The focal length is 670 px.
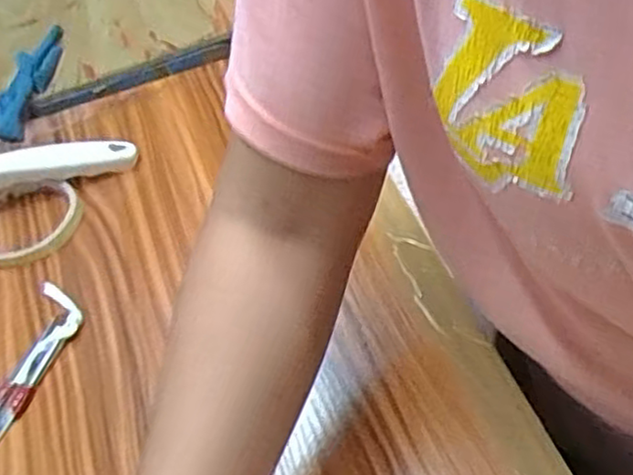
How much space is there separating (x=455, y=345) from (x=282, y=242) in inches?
7.23

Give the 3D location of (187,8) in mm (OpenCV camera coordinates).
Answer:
(-132, -247, 755)

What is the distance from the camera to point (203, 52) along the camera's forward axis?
0.712 m

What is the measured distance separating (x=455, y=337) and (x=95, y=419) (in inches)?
9.53

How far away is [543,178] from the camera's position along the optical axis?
0.225 meters

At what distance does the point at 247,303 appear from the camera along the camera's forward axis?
322 millimetres

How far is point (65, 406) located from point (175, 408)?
21.0 cm

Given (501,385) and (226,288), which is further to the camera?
(501,385)

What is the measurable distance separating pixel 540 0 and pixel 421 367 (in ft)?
0.972

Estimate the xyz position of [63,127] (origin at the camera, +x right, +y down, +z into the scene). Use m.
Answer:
(-0.227, -0.104, 0.683)

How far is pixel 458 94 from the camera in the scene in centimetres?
23.4

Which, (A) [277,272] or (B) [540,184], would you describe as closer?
(B) [540,184]

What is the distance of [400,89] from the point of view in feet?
0.903

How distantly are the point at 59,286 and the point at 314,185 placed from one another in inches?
12.19

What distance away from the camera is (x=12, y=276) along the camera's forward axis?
0.574 meters

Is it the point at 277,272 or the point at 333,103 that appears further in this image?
the point at 277,272

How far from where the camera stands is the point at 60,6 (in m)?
0.816

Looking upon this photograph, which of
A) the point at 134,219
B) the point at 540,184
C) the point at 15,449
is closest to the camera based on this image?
the point at 540,184

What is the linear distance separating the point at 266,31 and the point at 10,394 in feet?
1.115

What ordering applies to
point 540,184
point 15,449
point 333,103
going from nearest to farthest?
point 540,184 → point 333,103 → point 15,449

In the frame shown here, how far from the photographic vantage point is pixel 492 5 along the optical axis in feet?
0.685

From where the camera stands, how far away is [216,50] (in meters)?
0.708

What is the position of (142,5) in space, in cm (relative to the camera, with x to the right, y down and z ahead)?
(-18.4, -25.8, 78.7)
